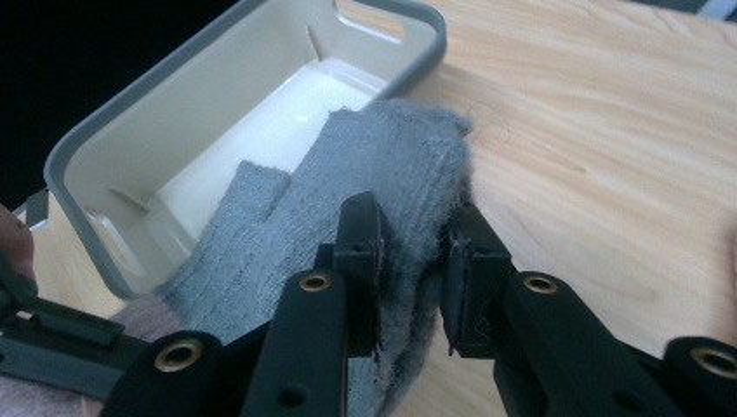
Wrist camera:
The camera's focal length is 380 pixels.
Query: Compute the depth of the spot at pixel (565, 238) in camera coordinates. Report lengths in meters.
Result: The camera is 0.25 m from the spot at pixel (565, 238).
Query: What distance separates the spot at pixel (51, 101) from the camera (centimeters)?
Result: I'd estimate 60 cm.
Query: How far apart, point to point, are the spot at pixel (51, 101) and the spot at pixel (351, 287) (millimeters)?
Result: Approximately 749 mm.
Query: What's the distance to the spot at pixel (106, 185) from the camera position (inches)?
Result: The spot at pixel (106, 185) sits about 12 in away.
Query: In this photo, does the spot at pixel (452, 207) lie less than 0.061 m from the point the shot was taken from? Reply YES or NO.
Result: NO
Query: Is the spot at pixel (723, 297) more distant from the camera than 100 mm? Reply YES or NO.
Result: YES
